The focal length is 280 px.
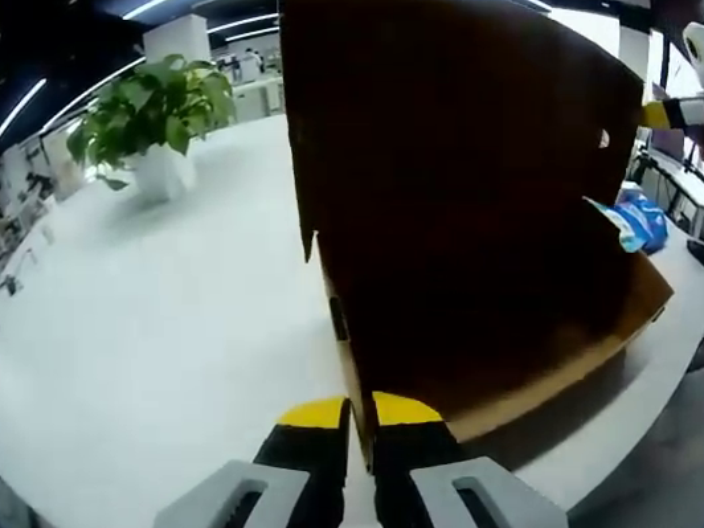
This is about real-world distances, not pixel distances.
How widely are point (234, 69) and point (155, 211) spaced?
542.9 cm

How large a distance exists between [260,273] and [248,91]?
3006 millimetres

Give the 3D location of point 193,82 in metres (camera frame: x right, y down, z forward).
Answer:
(-0.315, -0.360, 0.400)

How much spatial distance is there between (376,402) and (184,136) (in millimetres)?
479

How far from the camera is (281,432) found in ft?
0.250

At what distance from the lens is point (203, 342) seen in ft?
0.781

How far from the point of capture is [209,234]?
371 mm

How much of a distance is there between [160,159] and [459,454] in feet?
1.981

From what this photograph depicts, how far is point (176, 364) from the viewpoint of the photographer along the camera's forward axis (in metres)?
0.219

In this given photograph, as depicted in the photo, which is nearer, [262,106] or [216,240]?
[216,240]

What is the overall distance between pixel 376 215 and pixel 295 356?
0.134 meters

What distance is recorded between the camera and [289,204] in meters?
0.410

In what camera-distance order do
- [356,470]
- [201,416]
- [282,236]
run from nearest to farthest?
1. [356,470]
2. [201,416]
3. [282,236]

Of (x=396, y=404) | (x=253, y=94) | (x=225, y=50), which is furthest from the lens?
(x=225, y=50)

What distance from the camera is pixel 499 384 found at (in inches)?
6.77

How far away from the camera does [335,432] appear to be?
79 millimetres

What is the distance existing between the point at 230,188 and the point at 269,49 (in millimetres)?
5916

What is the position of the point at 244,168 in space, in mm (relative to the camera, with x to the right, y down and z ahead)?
(-233, -206, 548)

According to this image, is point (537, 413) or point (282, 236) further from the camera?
point (282, 236)

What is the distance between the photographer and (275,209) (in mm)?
402

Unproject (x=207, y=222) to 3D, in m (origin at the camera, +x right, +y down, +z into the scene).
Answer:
(-0.229, -0.066, 0.397)

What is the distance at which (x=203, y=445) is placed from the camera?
16.4cm

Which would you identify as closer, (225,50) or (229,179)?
(229,179)
